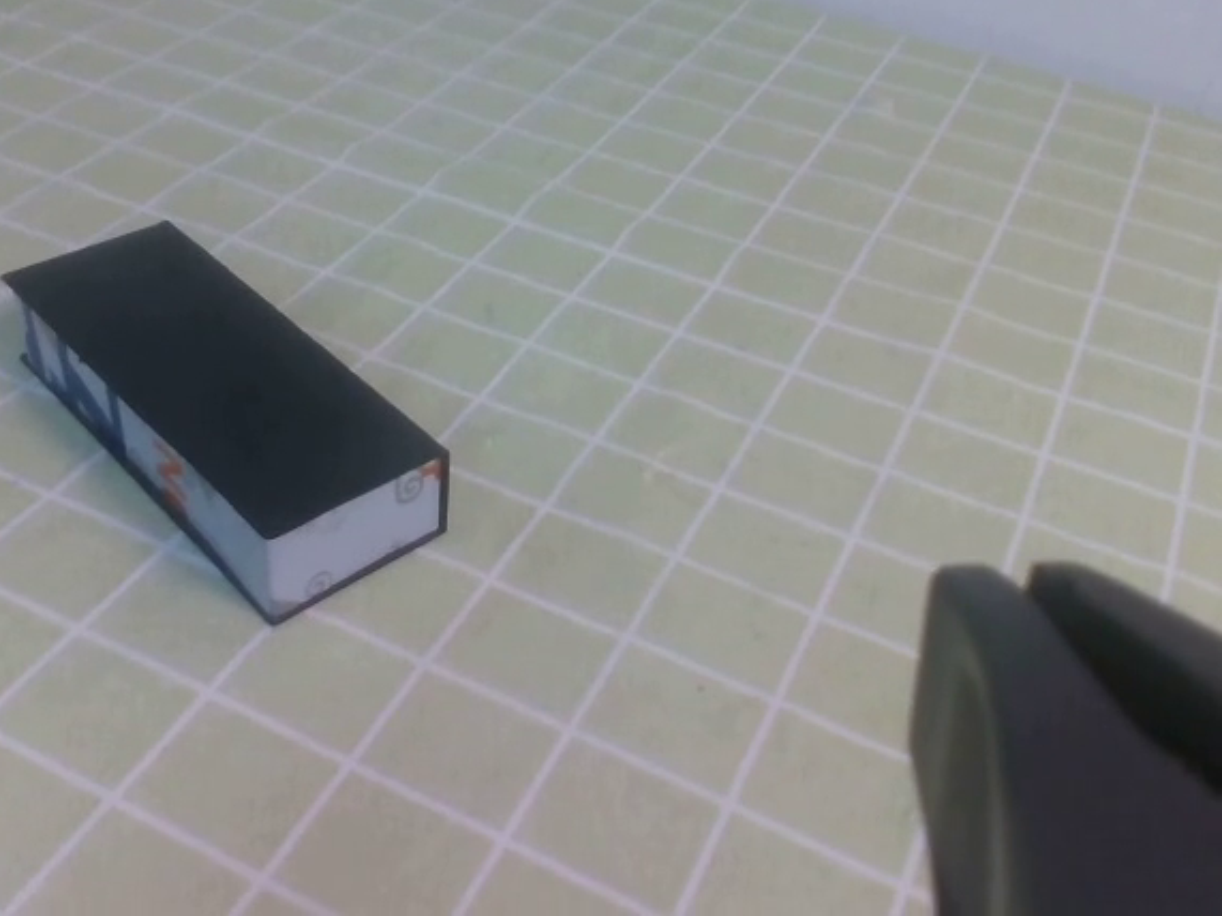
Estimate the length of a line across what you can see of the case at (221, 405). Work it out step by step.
True span ≈ 7.2 cm
Edges: (140, 483), (300, 331)
Span in the image = √((300 - 140)² + (483 - 331)²) = 221 px
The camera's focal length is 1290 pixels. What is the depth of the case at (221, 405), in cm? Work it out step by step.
Distance = focal length × true span / span in the image = 1290 × 7.2 / 221 = 42.0 cm
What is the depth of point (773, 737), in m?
0.372
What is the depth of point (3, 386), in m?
0.475
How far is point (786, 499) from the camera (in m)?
0.449
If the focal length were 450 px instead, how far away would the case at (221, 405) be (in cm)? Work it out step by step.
Distance = focal length × true span / span in the image = 450 × 7.2 / 221 = 14.7 cm
